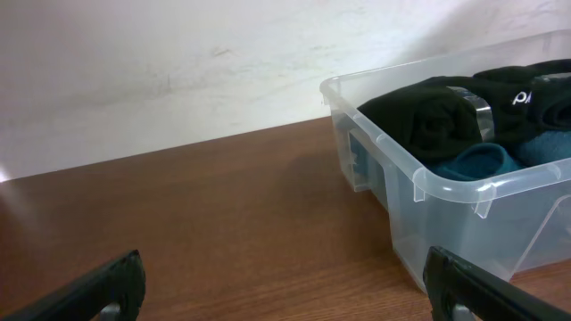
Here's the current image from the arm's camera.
**Give the depth of the pale wall @ (179, 71) relative to the camera.
[A] 26.2 cm
[B] 56.2 cm
[C] 12.2 cm**
B

**How far into the scene is the container @ (428, 182), counting from the camera?
[A] 40.5 cm
[B] 18.6 cm
[C] 88.0 cm**
B

**Range to the spot at pixel (541, 15)?
[A] 58.8 cm
[B] 32.7 cm**
A

**How long would a straight line from the container @ (428, 182) to the spot at pixel (43, 51) be?
[A] 140.8 cm
[B] 66.3 cm**
B

**If I'm looking through this camera, how far away is the spot at pixel (43, 51)?
[A] 104.7 cm
[B] 211.2 cm
[C] 426.2 cm
[D] 51.9 cm**
D

